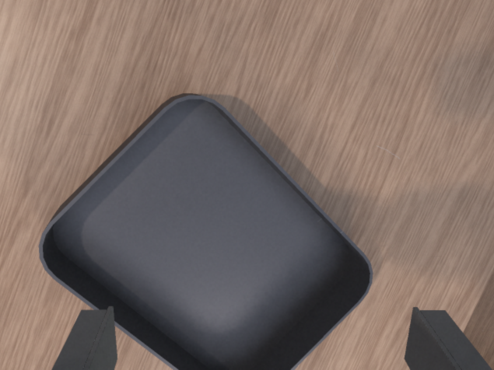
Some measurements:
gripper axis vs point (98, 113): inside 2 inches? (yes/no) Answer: No
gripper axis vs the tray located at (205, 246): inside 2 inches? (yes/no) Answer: No
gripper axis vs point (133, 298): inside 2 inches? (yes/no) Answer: No
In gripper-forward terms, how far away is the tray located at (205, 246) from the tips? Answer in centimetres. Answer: 17.7 centimetres in the pointing direction.
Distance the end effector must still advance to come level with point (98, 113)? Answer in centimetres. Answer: Point (98, 113): 17.8 centimetres.
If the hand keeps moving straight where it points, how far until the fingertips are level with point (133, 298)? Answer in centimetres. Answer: Looks like 16.3 centimetres.
